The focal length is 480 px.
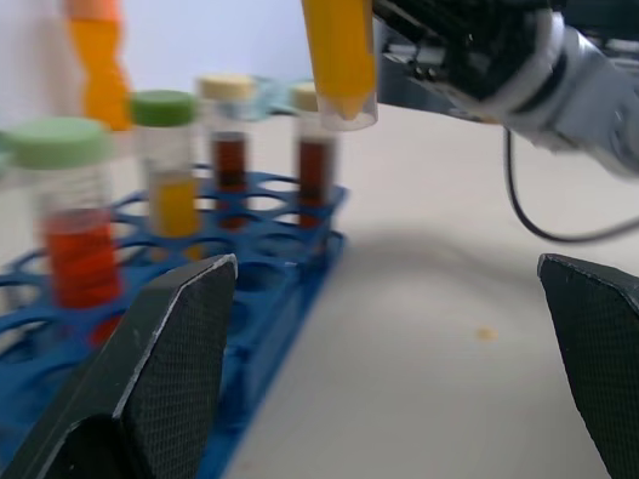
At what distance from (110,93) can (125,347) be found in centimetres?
59.3

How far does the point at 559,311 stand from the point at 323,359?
16.9cm

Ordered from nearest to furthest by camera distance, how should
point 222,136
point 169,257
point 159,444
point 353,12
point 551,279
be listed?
point 159,444, point 551,279, point 353,12, point 169,257, point 222,136

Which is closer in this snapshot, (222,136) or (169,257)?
(169,257)

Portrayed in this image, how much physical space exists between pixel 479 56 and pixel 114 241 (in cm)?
18.2

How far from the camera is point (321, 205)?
0.31 metres

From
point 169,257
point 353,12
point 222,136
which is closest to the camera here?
point 353,12

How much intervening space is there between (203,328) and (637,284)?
0.07 metres

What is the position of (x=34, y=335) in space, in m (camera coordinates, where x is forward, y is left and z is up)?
(0.209, 0.121, -0.041)

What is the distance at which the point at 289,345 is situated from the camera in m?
0.25

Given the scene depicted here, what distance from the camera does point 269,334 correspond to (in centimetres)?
21.6

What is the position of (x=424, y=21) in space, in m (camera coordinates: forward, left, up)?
(0.196, -0.044, 0.092)

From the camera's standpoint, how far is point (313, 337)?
0.860 feet

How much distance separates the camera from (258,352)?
204mm

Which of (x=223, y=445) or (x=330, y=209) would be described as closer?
(x=223, y=445)

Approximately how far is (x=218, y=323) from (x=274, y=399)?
14.2 centimetres

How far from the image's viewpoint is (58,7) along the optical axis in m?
0.58

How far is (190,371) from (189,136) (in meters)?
0.19

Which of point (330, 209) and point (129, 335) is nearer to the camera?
point (129, 335)

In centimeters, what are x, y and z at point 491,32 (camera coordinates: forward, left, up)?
(20.6, -7.6, 9.2)

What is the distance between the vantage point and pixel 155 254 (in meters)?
0.26

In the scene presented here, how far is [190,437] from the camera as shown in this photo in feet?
0.24

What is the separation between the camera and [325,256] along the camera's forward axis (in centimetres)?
31.9
